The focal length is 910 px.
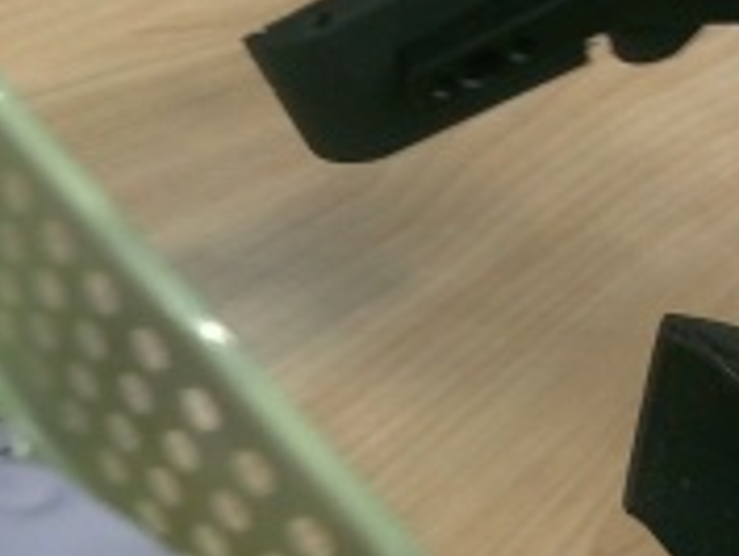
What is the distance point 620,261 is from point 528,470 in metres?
0.097

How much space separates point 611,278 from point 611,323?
0.020 metres

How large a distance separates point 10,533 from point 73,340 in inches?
2.17

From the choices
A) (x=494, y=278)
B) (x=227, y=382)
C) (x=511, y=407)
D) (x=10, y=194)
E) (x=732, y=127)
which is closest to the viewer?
(x=227, y=382)

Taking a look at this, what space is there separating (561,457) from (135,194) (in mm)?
147

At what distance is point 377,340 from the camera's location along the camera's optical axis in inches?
10.70

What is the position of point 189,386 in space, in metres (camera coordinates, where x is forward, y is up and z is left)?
(0.158, -0.019, 0.032)

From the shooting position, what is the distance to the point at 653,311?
1.043 ft

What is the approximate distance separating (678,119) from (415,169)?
0.127 meters

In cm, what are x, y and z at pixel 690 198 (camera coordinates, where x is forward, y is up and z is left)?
(36.1, 2.8, -11.4)

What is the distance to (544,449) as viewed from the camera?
0.268 m

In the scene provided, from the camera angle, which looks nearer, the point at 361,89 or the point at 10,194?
the point at 361,89

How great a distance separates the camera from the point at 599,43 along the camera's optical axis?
40.6 centimetres

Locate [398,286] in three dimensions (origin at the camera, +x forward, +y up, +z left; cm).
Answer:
(28.8, -0.3, -0.8)

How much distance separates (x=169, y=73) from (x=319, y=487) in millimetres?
209

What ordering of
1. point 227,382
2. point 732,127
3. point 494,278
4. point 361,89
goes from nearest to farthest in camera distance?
point 361,89 → point 227,382 → point 494,278 → point 732,127

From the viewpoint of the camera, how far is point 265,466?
15.2cm

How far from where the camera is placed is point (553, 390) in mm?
283

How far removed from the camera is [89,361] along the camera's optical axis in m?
0.180

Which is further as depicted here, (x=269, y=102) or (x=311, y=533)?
(x=269, y=102)

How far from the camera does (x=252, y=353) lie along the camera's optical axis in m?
0.254

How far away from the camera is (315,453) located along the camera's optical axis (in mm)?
146

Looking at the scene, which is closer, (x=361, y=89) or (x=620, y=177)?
(x=361, y=89)
